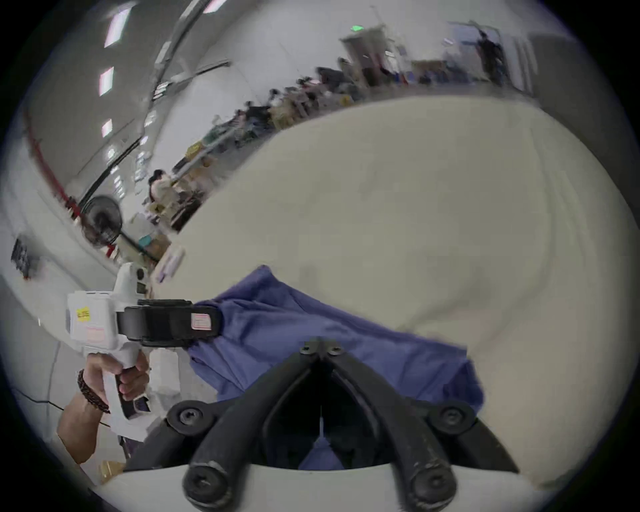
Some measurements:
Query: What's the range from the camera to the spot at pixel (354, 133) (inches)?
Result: 25.2 inches
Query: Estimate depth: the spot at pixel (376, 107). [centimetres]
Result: 82.1 centimetres
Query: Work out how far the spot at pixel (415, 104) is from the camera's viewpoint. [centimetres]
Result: 67.0 centimetres
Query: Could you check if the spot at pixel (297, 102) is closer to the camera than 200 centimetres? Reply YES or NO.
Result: NO
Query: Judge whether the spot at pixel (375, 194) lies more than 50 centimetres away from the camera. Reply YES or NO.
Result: NO
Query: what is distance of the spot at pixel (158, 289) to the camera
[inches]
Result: 22.6 inches
